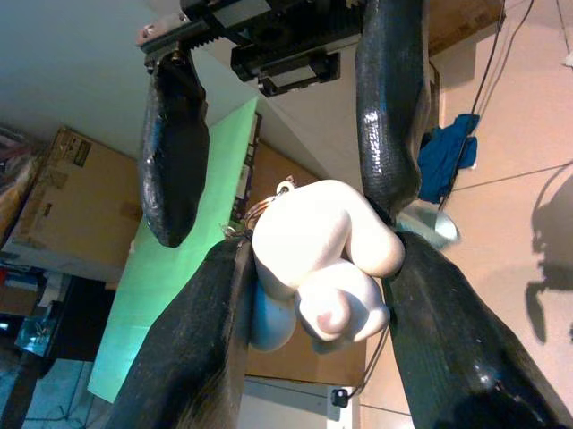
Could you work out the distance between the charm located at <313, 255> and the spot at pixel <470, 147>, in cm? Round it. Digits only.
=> 107
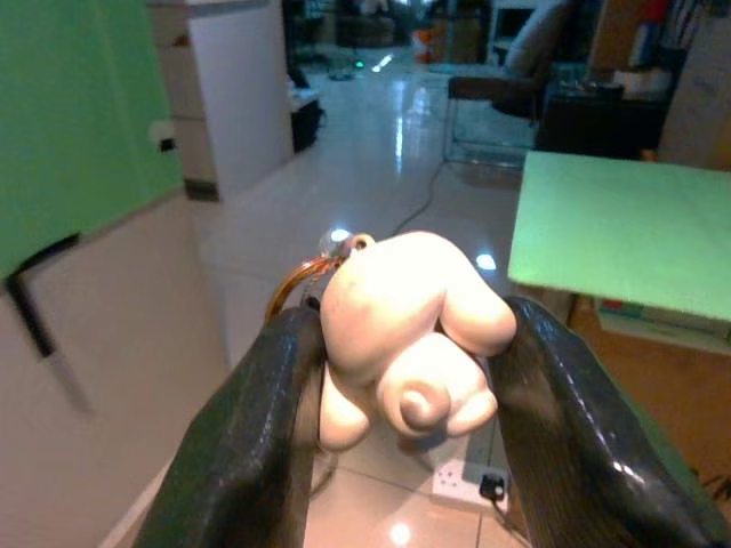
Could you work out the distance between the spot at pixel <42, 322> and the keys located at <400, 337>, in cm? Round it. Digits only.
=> 58
